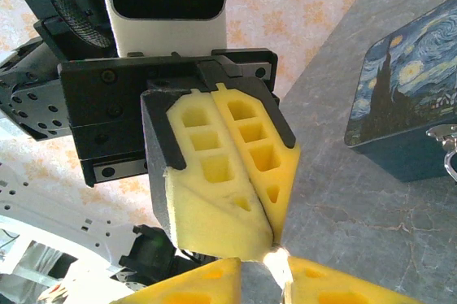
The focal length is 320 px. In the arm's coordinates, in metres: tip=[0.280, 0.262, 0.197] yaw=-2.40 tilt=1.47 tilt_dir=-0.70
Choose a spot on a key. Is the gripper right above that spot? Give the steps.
Key: at (275, 262)
Where the gripper would land: below the image
Gap right in the image: about 0.000 m
Gap up in the image: about 0.005 m
Image right, in the arm's axes = (cos(yaw), sin(yaw)) = (cos(-2.40), sin(-2.40)) = (-0.737, -0.675)
Image up, in the arm's axes = (-sin(yaw), cos(yaw)) = (0.675, -0.737)
Move = gap right * image right + gap up * image up = 0.000 * (-0.737, -0.675) + 0.005 * (0.675, -0.737) = (0.003, -0.004) m
Target = tip + move = (0.280, 0.262) + (0.003, -0.004) = (0.283, 0.258) m
Length of the move = sqrt(0.003^2 + (-0.004)^2) = 0.005 m
Lined up (within 0.02 m)? 0.005 < 0.02, so yes
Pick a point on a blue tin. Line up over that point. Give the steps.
Blue tin: at (423, 91)
Where the gripper would land: below the image
Gap right in the image: about 0.064 m
Gap up in the image: about 0.161 m
Image right, in the arm's axes = (cos(yaw), sin(yaw)) = (cos(-2.40), sin(-2.40)) = (-0.737, -0.675)
Image up, in the arm's axes = (-sin(yaw), cos(yaw)) = (0.675, -0.737)
Move = gap right * image right + gap up * image up = 0.064 * (-0.737, -0.675) + 0.161 * (0.675, -0.737) = (0.062, -0.162) m
Target = tip + move = (0.280, 0.262) + (0.062, -0.162) = (0.342, 0.100) m
Length of the move = sqrt(0.062^2 + (-0.162)^2) = 0.173 m
Lined up to begin with (within 0.02 m)? 0.173 >= 0.02, so no
